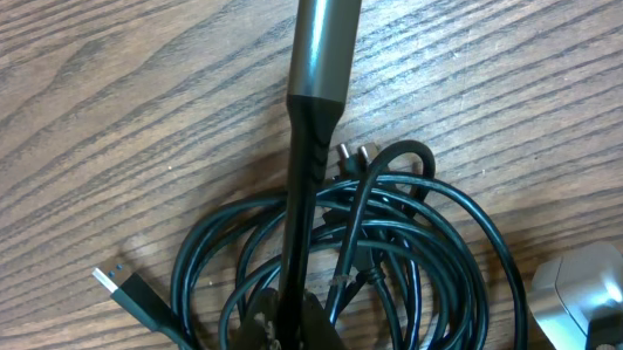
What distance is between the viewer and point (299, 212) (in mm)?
82

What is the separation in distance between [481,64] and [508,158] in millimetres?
42

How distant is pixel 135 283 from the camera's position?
17.6 centimetres

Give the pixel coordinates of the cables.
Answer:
(358, 224)

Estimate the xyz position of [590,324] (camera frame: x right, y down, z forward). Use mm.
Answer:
(81, 43, 113)

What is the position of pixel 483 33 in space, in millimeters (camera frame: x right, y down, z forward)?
(71, -59, 161)

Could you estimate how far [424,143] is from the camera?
16.9 centimetres

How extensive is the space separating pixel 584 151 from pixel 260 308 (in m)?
0.16

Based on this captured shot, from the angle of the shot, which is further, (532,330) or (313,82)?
(532,330)

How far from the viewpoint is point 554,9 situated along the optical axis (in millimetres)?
160

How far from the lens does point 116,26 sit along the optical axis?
0.536 ft

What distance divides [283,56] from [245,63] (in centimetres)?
1.7

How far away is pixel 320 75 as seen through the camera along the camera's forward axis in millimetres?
72

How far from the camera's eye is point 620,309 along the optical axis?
4.27 inches

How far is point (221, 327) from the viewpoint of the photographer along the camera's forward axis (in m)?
0.17

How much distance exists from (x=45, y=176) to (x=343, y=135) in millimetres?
143

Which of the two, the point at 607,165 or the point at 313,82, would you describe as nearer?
the point at 313,82

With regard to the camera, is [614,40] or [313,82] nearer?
[313,82]
